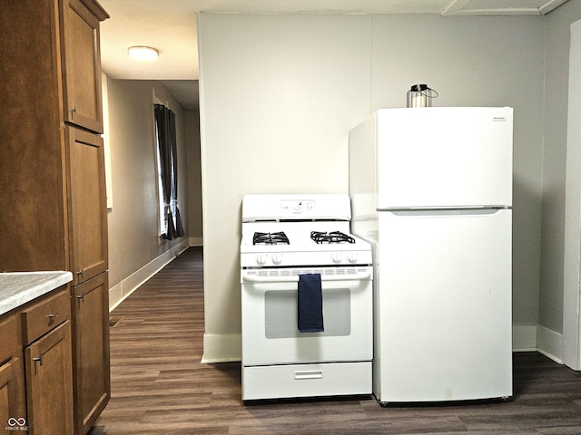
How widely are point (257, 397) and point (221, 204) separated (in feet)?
4.20

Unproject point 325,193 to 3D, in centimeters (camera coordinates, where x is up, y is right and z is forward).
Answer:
(17, 24, 321)

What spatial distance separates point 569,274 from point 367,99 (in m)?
1.75

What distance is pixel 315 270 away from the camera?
2.50 meters

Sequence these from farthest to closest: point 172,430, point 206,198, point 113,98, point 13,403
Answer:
point 113,98 > point 206,198 > point 172,430 > point 13,403

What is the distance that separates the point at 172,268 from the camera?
6926mm

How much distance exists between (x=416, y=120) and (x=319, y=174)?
3.09 feet

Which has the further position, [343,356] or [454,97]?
[454,97]

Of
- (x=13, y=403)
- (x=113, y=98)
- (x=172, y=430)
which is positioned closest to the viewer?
(x=13, y=403)

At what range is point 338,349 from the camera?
2.54m

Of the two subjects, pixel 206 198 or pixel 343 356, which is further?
pixel 206 198

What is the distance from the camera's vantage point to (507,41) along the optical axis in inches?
127

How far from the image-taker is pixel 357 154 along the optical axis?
296 cm

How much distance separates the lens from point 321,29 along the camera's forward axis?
3.14m

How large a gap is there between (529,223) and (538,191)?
9.2 inches

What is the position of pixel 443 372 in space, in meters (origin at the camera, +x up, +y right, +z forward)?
(-0.83, 0.82, 2.49)

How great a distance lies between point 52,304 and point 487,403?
7.36 ft

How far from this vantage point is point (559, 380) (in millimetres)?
2809

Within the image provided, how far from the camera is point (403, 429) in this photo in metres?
2.27

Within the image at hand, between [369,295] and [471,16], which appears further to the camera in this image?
[471,16]

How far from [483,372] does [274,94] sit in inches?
84.3

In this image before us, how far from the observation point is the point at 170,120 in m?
7.30

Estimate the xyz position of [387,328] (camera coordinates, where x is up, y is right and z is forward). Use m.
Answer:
(-0.59, 0.52, 2.47)
